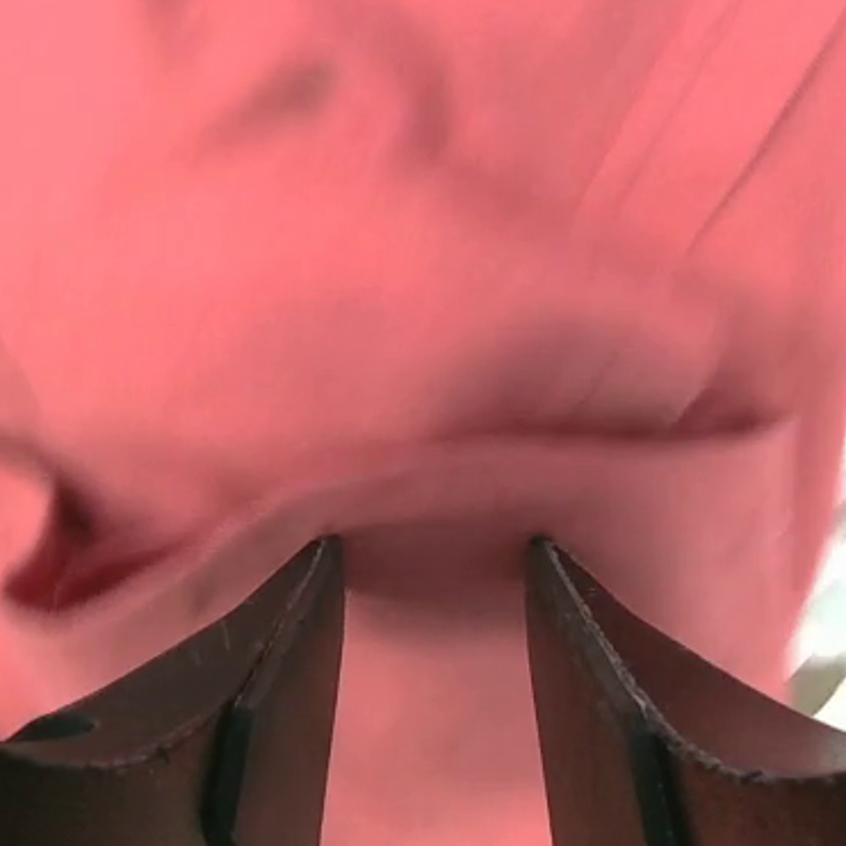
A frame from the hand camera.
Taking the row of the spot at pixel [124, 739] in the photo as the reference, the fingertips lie above it.
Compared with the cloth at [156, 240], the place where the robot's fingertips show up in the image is lower.
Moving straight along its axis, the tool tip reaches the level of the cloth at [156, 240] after 4.1 cm.
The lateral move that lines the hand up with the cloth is 4.6 cm to the left.
